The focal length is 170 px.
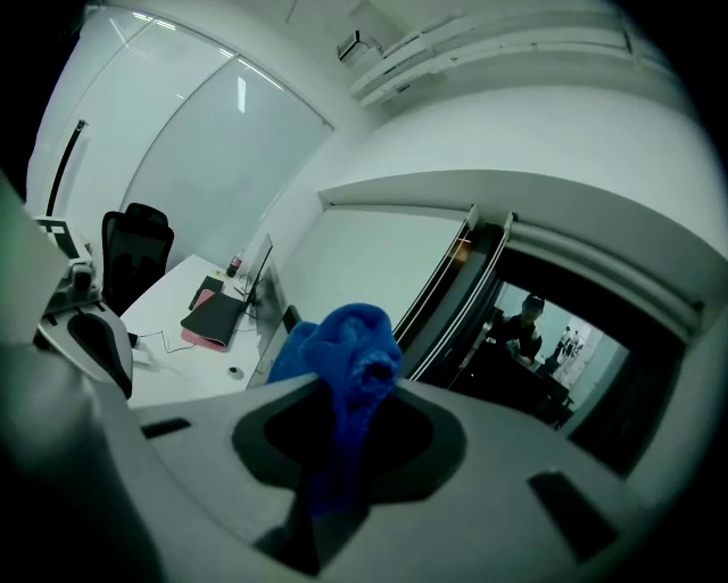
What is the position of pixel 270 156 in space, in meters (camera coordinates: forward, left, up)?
(1.103, 0.700, 1.085)

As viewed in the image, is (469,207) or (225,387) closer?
(225,387)

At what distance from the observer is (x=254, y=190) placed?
1.159m

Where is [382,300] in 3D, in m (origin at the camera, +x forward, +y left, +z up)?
(0.638, -0.099, -0.038)

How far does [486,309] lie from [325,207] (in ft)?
4.848

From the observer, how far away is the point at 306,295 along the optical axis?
103.8 centimetres

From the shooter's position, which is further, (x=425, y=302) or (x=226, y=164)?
(x=226, y=164)

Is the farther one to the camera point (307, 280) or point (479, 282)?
point (307, 280)

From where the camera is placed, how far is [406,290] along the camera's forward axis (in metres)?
0.583

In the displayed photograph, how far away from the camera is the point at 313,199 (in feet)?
4.671

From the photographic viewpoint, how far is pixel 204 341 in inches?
21.45

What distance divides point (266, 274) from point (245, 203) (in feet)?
2.127

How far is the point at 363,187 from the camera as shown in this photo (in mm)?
904

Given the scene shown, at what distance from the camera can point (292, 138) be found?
3.670 ft

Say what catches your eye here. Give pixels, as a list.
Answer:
- cloth [346,359]

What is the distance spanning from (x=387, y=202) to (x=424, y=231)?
0.379 meters

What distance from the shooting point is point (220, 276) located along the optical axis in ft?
3.603

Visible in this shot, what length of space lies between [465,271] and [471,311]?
0.140 metres
